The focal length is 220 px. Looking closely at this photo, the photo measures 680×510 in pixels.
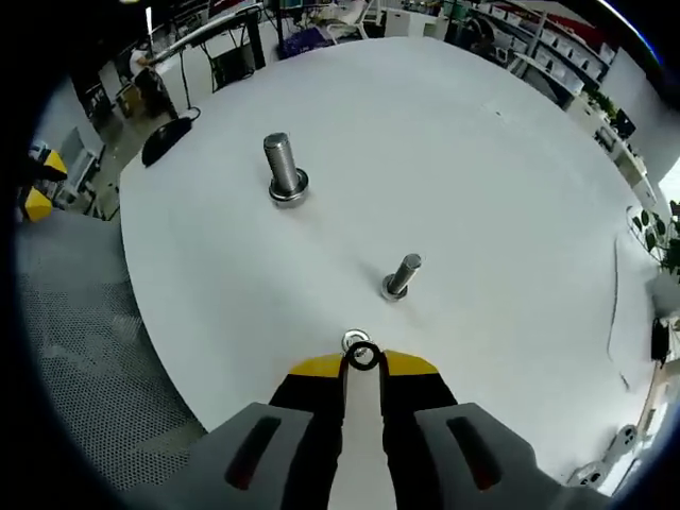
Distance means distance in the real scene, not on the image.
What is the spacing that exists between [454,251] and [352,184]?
0.363 feet

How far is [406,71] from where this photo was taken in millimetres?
341

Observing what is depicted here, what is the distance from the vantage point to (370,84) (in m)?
0.301

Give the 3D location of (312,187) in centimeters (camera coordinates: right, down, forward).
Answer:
(-3.8, -6.3, 20.2)

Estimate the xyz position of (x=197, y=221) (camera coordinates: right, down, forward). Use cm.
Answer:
(-16.1, -3.4, 18.9)

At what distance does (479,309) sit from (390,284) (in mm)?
82

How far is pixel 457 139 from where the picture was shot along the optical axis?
0.242 meters

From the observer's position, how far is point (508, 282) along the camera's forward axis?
0.168 metres

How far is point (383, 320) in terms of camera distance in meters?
0.156

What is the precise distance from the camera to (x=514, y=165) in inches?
9.16

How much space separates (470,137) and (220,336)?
362 mm

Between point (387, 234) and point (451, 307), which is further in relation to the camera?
point (387, 234)

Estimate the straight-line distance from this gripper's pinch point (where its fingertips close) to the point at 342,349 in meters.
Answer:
0.030

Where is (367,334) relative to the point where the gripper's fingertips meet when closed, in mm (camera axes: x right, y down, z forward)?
(-2, 1, 24)

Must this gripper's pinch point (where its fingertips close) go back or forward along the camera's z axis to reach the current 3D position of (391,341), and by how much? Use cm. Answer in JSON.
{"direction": "forward", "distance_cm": 2.2}

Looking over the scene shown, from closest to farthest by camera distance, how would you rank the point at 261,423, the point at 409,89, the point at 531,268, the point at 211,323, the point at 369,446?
1. the point at 261,423
2. the point at 369,446
3. the point at 211,323
4. the point at 531,268
5. the point at 409,89

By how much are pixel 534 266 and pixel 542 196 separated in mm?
120

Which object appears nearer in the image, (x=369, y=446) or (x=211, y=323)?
(x=369, y=446)

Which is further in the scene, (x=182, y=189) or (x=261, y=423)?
(x=182, y=189)

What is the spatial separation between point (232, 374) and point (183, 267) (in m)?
0.111

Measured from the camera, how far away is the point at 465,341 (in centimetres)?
14.9

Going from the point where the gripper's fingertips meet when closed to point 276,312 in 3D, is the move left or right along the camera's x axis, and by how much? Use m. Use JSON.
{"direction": "left", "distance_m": 0.068}

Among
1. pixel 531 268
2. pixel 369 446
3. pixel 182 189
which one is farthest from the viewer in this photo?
pixel 182 189

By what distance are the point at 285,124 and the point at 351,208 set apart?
0.164m

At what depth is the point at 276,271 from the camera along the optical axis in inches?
6.69

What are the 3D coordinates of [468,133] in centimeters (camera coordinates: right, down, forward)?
(16.0, -16.9, 25.2)

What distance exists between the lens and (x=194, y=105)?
12.19 inches
